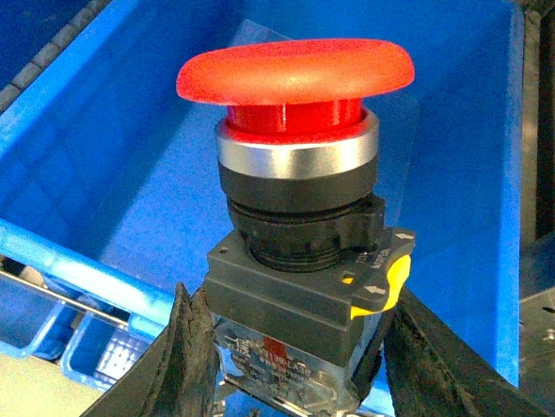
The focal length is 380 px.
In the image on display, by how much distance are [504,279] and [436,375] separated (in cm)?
21.3

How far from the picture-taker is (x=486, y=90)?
1.238 feet

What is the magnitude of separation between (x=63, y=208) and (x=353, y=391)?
0.912ft

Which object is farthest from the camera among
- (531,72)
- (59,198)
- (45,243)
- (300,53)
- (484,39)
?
(531,72)

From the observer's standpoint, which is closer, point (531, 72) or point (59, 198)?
point (59, 198)

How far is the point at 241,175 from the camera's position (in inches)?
2.67

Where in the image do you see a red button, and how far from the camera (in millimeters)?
(294,72), 59 millimeters

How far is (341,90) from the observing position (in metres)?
0.060

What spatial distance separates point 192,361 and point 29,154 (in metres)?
0.209

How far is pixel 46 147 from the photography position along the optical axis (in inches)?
9.24

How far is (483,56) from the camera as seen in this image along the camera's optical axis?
420mm

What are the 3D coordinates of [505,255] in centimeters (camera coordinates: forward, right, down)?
(25.5, 15.5, 3.2)

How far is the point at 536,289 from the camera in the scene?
32.7 cm

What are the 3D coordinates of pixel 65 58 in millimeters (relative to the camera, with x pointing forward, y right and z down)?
(237, -136, -96)

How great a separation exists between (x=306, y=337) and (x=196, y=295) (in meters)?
0.027

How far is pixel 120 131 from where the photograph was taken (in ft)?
1.100

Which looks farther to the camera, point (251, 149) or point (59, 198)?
point (59, 198)

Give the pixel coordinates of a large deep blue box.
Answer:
(468,167)

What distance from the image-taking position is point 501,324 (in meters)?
0.228
